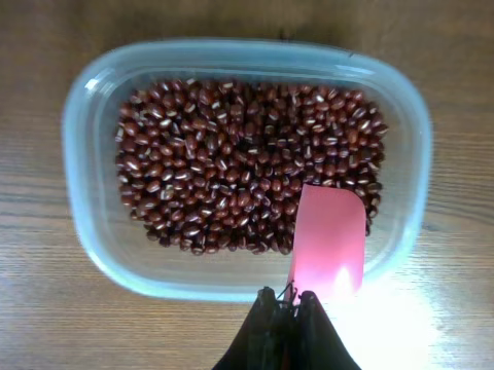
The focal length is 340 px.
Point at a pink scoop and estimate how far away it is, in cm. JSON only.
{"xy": [329, 242], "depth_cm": 10.7}
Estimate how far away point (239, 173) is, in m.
0.178
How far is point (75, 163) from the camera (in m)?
0.143
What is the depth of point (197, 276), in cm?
24.0
